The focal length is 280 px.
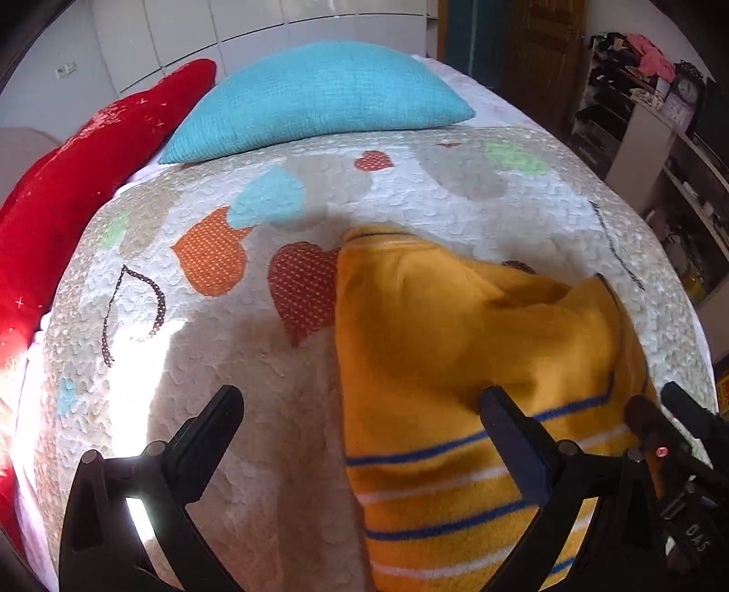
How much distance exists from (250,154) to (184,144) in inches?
3.89

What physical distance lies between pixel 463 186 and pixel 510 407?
242 millimetres

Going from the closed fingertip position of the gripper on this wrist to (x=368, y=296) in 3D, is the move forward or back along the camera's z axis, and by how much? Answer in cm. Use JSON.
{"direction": "forward", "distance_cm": 2.9}

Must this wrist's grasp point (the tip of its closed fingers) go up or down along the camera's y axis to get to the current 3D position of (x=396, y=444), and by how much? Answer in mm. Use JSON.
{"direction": "down", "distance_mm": 28}

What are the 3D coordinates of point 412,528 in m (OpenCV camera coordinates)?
(0.022, 0.097, 0.092)

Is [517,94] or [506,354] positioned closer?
[506,354]

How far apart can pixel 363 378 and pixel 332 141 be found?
1.022 ft

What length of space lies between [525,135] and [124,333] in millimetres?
615

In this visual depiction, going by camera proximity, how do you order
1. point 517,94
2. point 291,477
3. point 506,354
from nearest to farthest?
point 506,354, point 291,477, point 517,94

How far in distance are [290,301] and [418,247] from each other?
0.105 m

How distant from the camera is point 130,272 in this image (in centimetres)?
24.8

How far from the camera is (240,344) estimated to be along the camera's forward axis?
0.650 feet

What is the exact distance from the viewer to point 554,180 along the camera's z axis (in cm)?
25.9

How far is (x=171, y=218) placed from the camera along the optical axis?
0.907 feet

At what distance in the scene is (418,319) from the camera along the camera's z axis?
0.499 feet

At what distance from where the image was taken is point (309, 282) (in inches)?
8.69

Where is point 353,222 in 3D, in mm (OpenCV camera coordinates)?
(-7, -75, 250)

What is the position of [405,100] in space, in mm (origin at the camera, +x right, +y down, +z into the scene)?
(56, -261, 286)

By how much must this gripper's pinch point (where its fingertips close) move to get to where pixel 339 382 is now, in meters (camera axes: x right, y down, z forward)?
(-0.015, 0.016, 0.049)

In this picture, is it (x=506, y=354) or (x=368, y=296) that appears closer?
(x=506, y=354)

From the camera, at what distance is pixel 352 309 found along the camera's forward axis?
0.157 metres

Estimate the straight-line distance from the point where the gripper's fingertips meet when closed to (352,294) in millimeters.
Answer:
51

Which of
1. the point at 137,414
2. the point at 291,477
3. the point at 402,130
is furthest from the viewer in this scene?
the point at 402,130

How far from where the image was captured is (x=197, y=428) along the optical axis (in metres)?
0.075

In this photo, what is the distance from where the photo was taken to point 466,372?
126mm

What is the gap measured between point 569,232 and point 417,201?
16.6 cm
